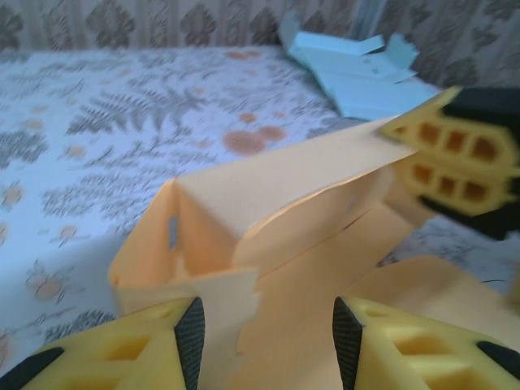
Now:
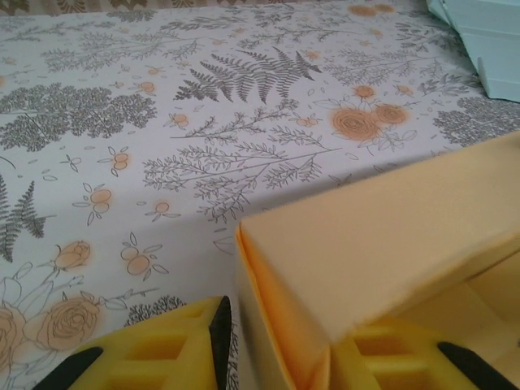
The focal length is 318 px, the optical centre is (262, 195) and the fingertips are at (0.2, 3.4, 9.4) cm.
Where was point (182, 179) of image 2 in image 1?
[86, 205]
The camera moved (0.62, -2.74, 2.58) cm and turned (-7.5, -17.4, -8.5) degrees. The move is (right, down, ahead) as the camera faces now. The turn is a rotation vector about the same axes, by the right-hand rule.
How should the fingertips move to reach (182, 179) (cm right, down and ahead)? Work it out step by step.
In image 1: (86, 205)
Lens distortion: small
Without the rotation = (86, 205) rotated by (7.5, 17.4, 8.5) degrees = (199, 147)
Disparity in y = 147 - 179 = -32 px
Pixels from centre = 147 - 195 = -48 px
Depth = (focal length * move down - pixels from centre * move ahead) / disparity = (318 * (-2.74) - (-48) * 2.58) / (-32) = (-871.32 - (-123.84)) / (-32) = -747.48 / (-32) = 23.4 cm
Right of the camera = (x - centre x) * depth / focal length = (182 - 262) * 23.4 / 318 = -5.9 cm
Down from the camera = (y - centre y) * depth / focal length = (179 - 195) * 23.4 / 318 = -1.2 cm
From the fingertips = (right, down, depth) - fingertips = (-5.9, -1.2, 23.4) - (0.2, 3.4, 9.4) = (-6.1, -4.6, 14.0) cm
Would the fingertips close on that exact spot? no
